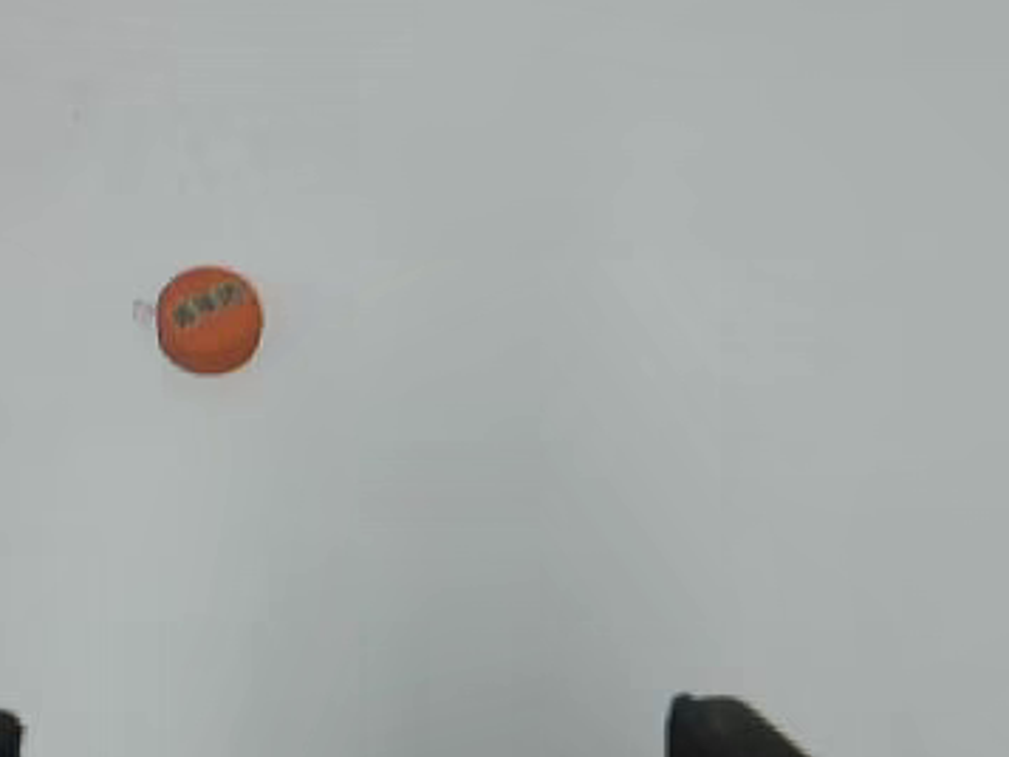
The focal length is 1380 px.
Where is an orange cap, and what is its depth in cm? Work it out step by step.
Location: (210, 320)
Opposite edges: (209, 266), (209, 374)
Size in pixels = 374 - 266 = 108 px
Real size ~ 3.1 cm
Depth = focal length * real size / size in pixels = 1380 * 3.1 / 108 = 39.6 cm
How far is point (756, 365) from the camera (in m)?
0.394
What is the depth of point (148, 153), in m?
0.418
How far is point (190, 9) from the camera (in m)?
0.446
